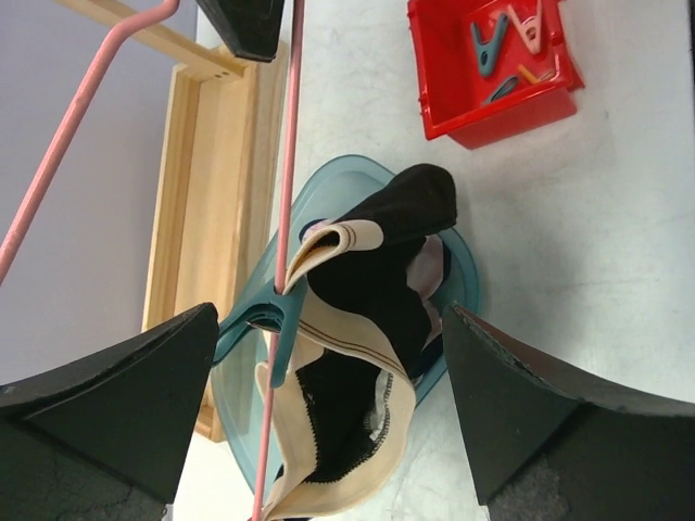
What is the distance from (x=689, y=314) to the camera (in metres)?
0.311

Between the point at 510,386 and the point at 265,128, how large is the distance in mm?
563

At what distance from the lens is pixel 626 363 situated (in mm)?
333

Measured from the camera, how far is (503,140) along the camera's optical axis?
40.9 centimetres

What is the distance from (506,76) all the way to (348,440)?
35.7cm

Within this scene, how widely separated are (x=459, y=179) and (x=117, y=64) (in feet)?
2.008

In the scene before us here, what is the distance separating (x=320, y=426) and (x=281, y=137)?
1.548 ft

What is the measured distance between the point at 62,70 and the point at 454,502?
0.782m

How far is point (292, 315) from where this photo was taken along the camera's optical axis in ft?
0.567

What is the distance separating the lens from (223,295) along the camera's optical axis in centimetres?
65.6

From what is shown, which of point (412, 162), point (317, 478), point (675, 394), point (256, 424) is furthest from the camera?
point (256, 424)

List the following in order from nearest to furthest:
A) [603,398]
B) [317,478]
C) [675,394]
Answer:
1. [603,398]
2. [317,478]
3. [675,394]

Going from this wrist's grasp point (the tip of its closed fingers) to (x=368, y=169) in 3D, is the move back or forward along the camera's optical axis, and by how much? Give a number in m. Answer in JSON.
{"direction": "forward", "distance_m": 0.257}

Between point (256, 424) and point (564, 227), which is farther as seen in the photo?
point (256, 424)

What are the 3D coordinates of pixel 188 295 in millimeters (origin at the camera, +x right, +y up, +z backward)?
(-263, -51, -715)

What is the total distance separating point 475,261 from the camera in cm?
41.7

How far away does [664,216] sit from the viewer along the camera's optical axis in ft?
1.066

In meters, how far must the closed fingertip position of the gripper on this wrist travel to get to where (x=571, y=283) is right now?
0.290

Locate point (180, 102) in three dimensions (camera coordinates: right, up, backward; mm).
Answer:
(-280, 277, -723)

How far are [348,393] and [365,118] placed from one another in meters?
0.374

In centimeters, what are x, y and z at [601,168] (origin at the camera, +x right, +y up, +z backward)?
(21.4, 8.1, -35.5)

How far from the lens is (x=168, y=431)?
112 millimetres

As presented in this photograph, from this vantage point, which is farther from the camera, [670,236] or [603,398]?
[670,236]

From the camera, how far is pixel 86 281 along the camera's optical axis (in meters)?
0.661

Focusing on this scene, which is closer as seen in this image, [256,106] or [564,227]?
[564,227]

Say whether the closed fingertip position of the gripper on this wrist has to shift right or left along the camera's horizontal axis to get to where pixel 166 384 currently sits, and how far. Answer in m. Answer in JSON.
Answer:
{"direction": "left", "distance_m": 0.041}

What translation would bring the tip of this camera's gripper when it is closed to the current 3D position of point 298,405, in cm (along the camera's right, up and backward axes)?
(-2.0, -5.7, -7.7)
